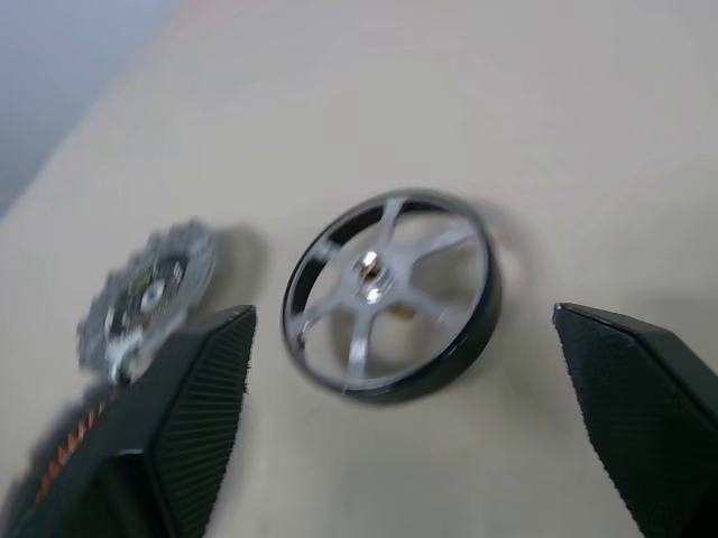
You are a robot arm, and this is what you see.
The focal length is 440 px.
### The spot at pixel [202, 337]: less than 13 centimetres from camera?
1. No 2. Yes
2.

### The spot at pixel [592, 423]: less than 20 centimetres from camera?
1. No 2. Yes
2.

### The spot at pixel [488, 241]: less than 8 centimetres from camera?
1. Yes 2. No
2.

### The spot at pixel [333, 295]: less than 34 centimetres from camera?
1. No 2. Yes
2.

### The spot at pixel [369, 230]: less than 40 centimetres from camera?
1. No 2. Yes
2.

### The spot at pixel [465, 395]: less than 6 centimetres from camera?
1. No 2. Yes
1.

